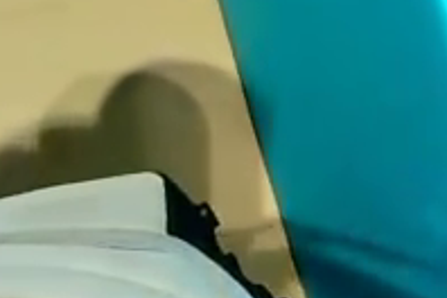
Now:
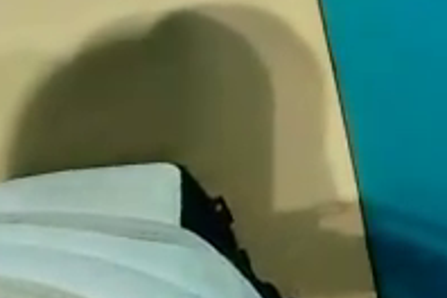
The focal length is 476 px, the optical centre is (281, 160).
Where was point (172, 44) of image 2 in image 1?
[123, 99]
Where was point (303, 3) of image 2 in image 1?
[226, 59]
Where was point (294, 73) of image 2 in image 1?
[222, 118]
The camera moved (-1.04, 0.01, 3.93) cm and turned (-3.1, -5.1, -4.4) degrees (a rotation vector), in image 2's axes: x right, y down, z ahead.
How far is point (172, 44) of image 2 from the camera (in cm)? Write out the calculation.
In image 1: (123, 99)
Lens distortion: too large to triangulate
Estimated depth ~ 15.6 cm
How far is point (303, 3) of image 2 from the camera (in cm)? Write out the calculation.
In image 1: (226, 59)
Lens distortion: too large to triangulate
Estimated depth ~ 16.7 cm
